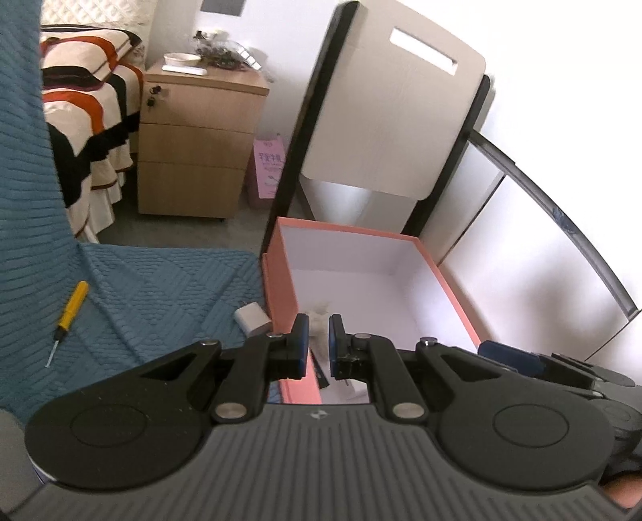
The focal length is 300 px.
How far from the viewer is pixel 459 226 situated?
1.886ft

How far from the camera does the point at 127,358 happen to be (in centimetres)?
35.3

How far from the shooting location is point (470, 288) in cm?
55.5

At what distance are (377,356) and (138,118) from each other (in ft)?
3.88

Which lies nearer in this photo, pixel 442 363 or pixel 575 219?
pixel 442 363

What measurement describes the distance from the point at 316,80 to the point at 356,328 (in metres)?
0.43

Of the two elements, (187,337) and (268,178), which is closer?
(187,337)

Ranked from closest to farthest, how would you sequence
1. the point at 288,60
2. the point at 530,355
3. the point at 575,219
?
1. the point at 530,355
2. the point at 575,219
3. the point at 288,60

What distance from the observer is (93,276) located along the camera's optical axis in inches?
16.29

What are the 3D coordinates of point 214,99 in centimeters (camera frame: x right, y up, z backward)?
(-33.7, 48.7, -83.9)

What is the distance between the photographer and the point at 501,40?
0.44 meters

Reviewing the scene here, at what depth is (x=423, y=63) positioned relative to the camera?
1.386ft

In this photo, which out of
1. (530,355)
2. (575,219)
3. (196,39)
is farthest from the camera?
(196,39)

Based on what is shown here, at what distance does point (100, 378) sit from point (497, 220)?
714mm

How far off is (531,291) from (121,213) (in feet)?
4.43

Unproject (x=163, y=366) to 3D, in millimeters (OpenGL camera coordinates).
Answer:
(-45, -34, -75)

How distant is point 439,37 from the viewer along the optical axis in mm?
397

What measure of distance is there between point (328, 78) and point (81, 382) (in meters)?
0.58

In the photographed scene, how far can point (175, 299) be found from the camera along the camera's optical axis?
0.46 m

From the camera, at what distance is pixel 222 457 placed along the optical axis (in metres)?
0.04

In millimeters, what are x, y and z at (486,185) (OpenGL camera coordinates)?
(322, 125, -506)

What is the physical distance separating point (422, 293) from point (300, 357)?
53.4 centimetres

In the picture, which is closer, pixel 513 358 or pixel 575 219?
pixel 513 358
